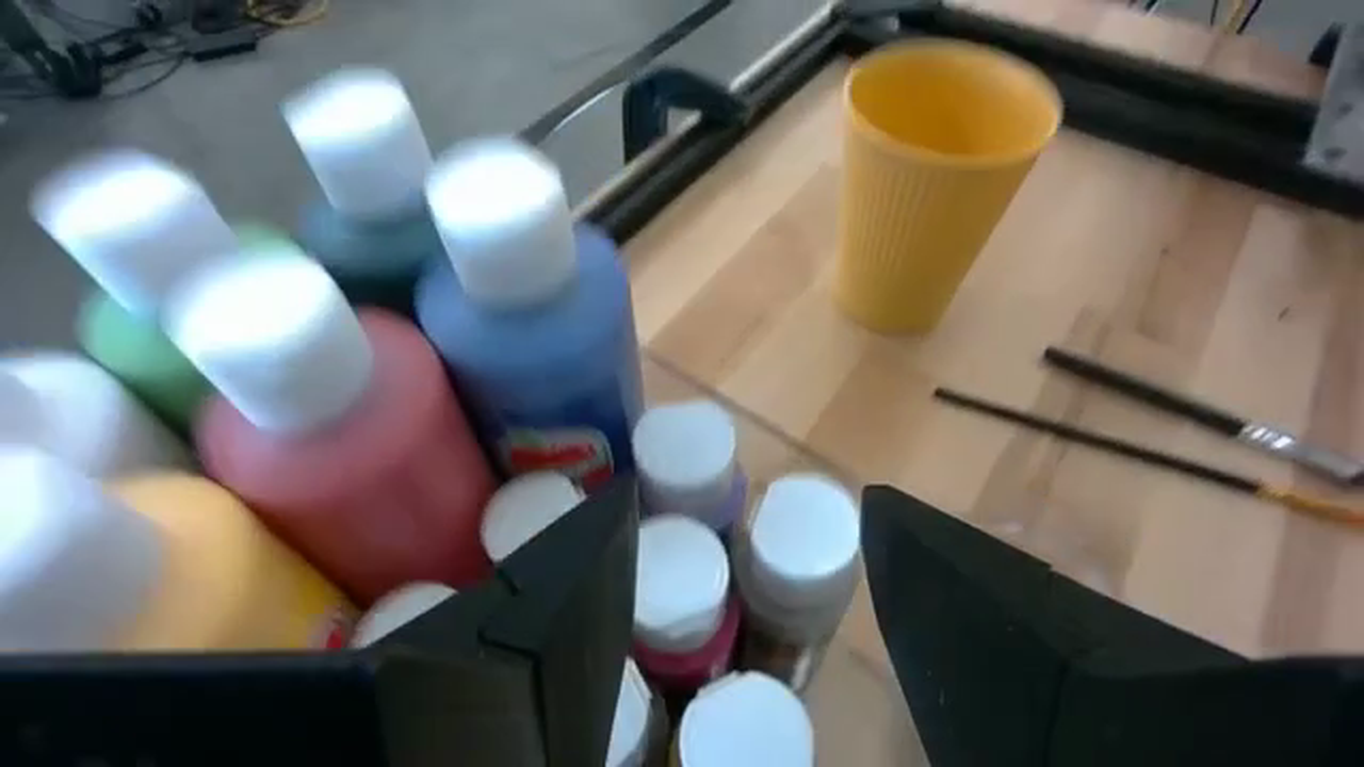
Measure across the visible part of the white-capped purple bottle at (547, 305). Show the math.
Physical size ~ 4.7 cm
Edges: (447, 360), (623, 265)
Apparent size = sqrt((623 - 447)**2 + (360 - 265)**2) = 200 px
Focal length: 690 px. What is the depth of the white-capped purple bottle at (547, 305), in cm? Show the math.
Distance from the camera = focal length * physical size / apparent size = 690 * 4.7 / 200 = 16.2 cm
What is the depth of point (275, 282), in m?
0.128
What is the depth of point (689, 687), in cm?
16.7
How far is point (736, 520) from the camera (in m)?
0.191
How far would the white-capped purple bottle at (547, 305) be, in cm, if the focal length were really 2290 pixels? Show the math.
Distance from the camera = focal length * physical size / apparent size = 2290 * 4.7 / 200 = 53.8 cm
